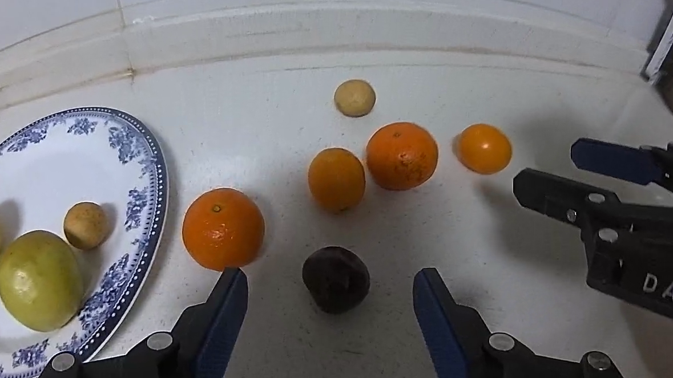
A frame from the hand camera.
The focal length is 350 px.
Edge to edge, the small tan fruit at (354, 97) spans 1.1 inches.
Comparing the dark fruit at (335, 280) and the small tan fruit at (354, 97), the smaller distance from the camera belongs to the dark fruit.
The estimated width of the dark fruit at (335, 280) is 1.1 inches.
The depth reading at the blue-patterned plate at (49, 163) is 7.7 inches.
